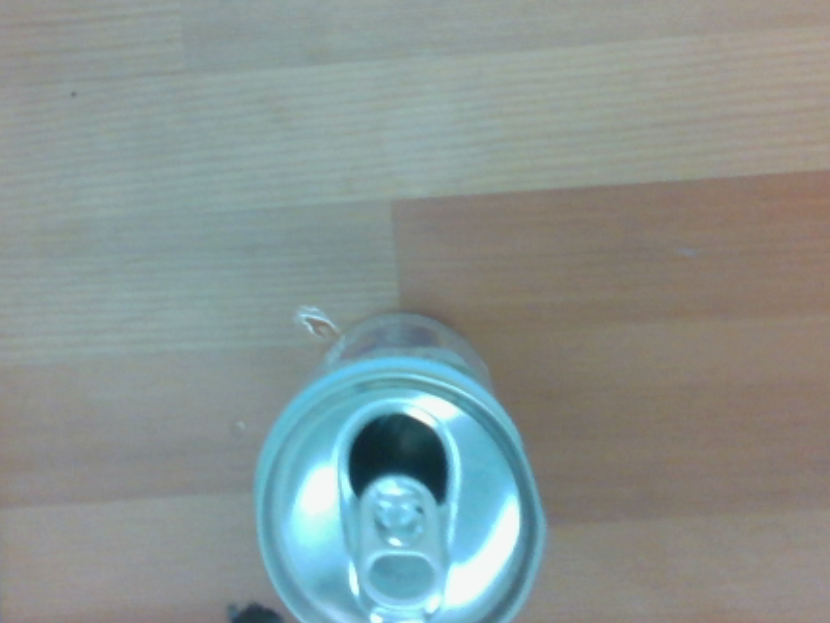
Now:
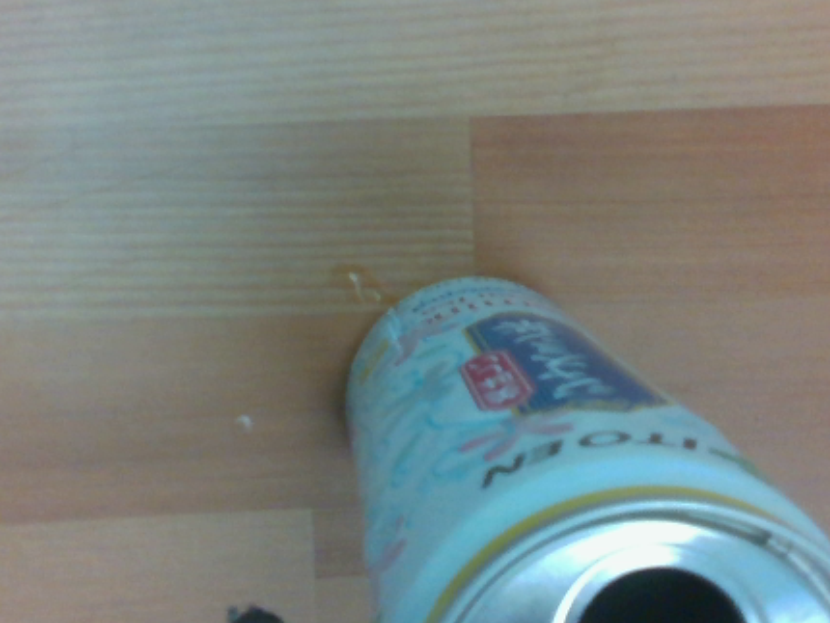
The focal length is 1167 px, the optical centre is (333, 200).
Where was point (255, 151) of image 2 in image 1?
[241, 229]
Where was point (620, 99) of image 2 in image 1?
[498, 182]
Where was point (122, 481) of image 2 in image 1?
[154, 469]
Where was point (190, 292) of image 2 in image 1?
[198, 331]
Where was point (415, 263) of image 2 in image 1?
[357, 305]
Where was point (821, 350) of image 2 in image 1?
[659, 359]
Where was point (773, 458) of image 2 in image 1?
[629, 441]
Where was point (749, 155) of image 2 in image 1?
[594, 218]
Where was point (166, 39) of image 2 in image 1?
[177, 155]
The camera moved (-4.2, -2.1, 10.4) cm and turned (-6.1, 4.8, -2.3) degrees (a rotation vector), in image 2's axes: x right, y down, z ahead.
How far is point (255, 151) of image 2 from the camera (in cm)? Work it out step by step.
Match in image 1: (241, 229)
Lens distortion: small
Corrected for the turn = (241, 229) rotated by (6.1, -4.8, 2.3) degrees = (143, 98)
Disparity in x = 143 − 255 = -112 px
Pixels from centre = 143 − 333 = -190 px
Depth = (focal length × move right − pixels from centre × move ahead) ÷ disparity = (1167 × (-4.2) − (-190) × 10.4) ÷ (-112) = (-4901.4 − (-1976)) ÷ (-112) = -2925.4 ÷ (-112) = 26.1 cm
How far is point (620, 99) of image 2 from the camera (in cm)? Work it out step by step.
Match in image 1: (498, 182)
Lens distortion: small
Corrected for the turn = (498, 182) rotated by (6.1, -4.8, 2.3) degrees = (403, 62)
Disparity in x = 403 − 620 = -217 px
Pixels from centre = 403 − 333 = 70 px
Depth = (focal length × move right − pixels from centre × move ahead) ÷ disparity = (1167 × (-4.2) − 70 × 10.4) ÷ (-217) = (-4901.4 − 728) ÷ (-217) = -5629.4 ÷ (-217) = 25.9 cm
